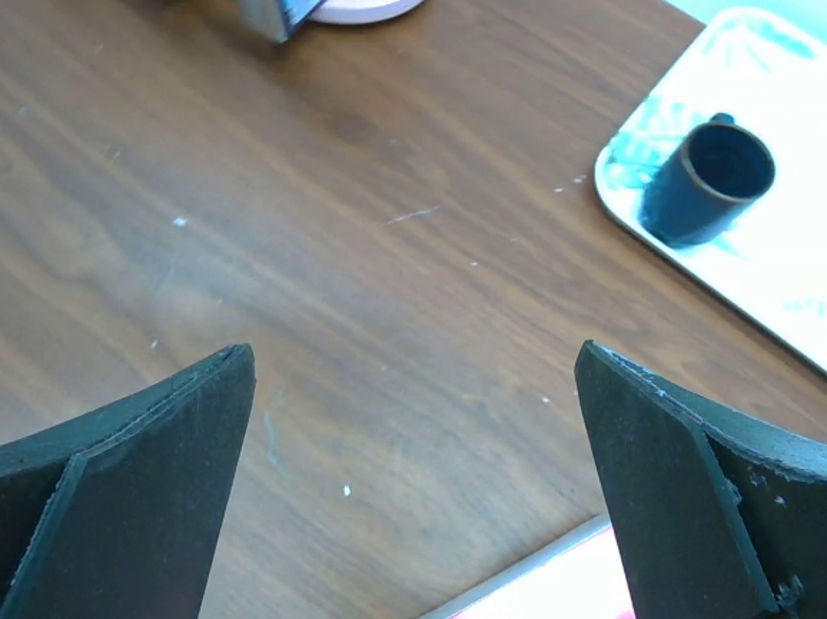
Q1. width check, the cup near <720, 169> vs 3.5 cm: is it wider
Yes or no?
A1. yes

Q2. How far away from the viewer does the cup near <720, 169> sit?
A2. 393 mm

